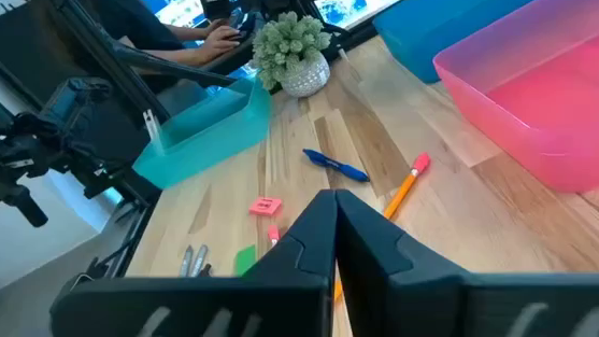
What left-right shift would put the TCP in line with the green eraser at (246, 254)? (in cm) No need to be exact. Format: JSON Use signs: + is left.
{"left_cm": 7}
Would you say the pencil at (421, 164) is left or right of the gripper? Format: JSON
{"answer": "right"}
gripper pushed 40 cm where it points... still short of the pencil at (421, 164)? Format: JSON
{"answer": false}
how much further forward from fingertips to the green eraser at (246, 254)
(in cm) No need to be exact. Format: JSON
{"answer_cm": 22}
